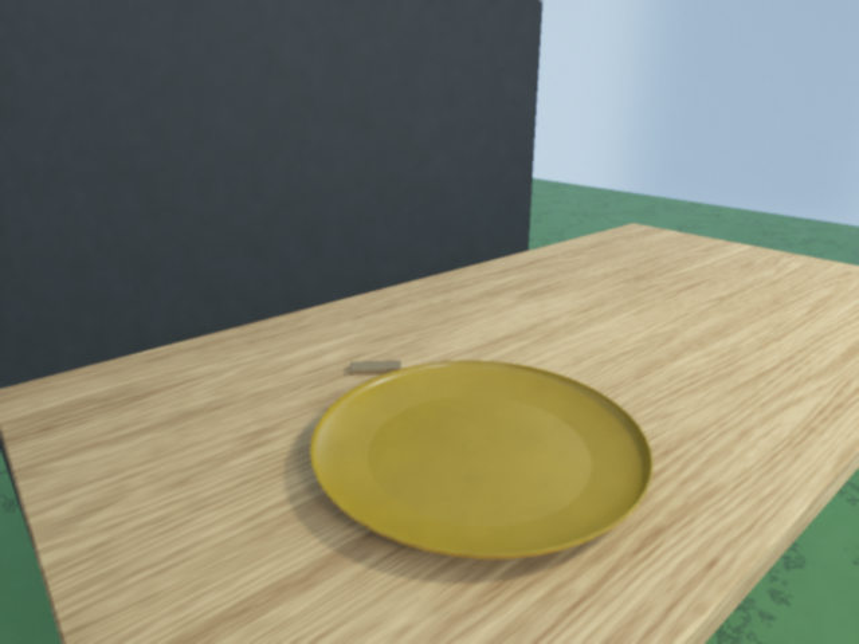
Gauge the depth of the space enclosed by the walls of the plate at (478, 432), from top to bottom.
About 1.7 centimetres
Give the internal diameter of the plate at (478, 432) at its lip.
About 26.8 centimetres
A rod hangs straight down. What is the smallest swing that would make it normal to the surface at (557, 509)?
About 4°
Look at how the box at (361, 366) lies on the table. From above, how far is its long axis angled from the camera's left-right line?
About 3°
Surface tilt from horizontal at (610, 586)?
About 0°
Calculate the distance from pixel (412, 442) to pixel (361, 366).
About 14.6 centimetres
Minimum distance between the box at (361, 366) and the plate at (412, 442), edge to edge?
About 2.6 centimetres
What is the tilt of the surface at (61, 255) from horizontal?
About 90°
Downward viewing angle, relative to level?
About 22°
